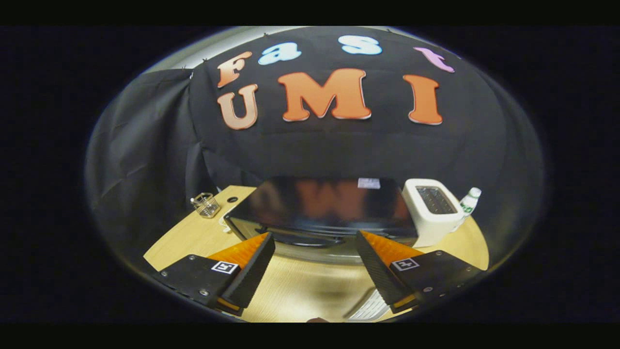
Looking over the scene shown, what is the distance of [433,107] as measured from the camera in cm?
41.5

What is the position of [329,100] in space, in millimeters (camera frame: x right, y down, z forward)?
(56, -351, 532)

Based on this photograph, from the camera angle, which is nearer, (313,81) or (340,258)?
(340,258)

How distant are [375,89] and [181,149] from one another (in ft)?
3.859

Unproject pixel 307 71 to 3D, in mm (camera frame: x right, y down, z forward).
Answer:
(-28, -490, 478)

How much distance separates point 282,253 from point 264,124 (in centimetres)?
61.7

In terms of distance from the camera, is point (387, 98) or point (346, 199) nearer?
point (346, 199)

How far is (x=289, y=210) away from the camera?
0.304m

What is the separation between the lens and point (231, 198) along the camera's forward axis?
730mm

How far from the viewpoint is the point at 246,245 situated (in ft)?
0.377

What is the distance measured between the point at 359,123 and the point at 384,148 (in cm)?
15.0

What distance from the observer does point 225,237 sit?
0.462 metres

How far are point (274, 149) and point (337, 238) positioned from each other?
0.609 meters

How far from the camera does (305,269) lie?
1.107 ft

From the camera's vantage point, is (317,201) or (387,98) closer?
(317,201)

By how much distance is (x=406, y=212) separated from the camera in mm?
256

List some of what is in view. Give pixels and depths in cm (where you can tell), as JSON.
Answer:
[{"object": "white toaster", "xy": [432, 210]}, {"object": "glass jar", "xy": [206, 205]}, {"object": "wooden table", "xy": [300, 285], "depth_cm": 29.2}, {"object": "black toaster oven", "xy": [324, 206], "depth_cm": 30.8}, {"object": "small bottle", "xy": [468, 199]}]

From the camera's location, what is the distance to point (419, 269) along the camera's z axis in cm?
6.2
